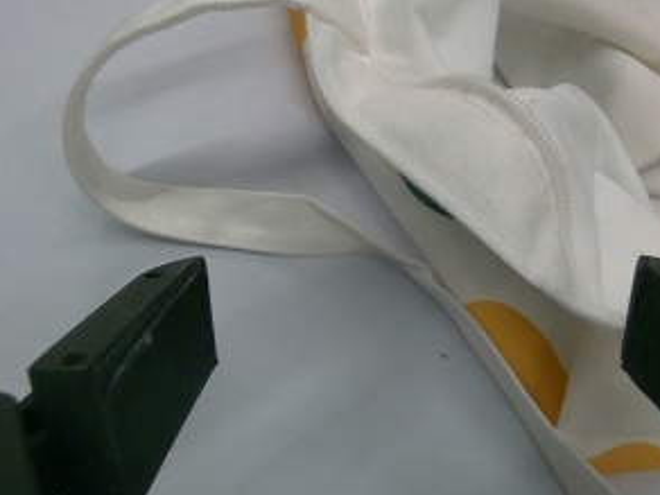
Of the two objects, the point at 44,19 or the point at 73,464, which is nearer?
the point at 73,464

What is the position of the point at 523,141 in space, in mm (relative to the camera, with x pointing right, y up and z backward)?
(46, 26, -114)

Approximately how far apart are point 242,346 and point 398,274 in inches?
2.61

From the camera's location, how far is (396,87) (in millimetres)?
149

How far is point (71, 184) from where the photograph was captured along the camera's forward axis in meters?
0.203

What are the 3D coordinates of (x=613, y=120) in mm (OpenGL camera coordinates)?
(119, 53, -195)

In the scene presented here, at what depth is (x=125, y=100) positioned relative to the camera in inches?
8.94

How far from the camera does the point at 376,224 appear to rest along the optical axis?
208 millimetres

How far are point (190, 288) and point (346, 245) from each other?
0.114 meters

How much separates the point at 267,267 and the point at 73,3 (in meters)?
0.181

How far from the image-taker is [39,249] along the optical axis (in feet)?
0.619

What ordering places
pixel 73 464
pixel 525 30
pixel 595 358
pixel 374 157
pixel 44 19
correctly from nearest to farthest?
pixel 73 464 → pixel 595 358 → pixel 374 157 → pixel 525 30 → pixel 44 19

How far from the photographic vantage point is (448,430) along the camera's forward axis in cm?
16.9

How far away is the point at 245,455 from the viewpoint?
16.0 centimetres

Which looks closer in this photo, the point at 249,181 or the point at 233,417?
the point at 233,417

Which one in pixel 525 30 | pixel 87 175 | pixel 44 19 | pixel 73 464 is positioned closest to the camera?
pixel 73 464

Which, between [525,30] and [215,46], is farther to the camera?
[215,46]

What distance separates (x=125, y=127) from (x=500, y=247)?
0.582ft

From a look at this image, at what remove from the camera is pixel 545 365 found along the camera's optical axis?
0.171m

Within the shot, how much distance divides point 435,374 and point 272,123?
0.436ft

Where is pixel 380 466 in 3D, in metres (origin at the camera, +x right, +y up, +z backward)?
(0.017, -0.073, -0.162)

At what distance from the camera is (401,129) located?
0.124 m

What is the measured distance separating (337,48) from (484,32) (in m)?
0.066
